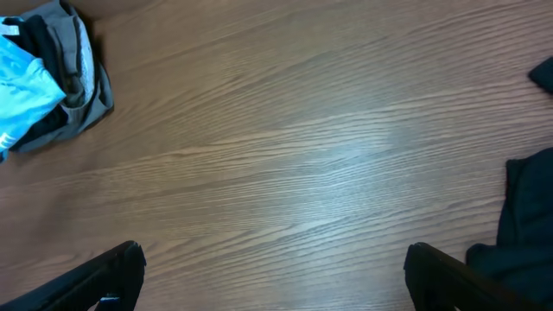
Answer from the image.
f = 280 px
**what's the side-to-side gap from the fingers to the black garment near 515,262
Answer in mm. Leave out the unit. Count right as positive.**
+296

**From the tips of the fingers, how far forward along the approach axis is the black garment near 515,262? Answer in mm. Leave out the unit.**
187

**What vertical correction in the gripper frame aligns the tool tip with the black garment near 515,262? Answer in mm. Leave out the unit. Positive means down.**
+192

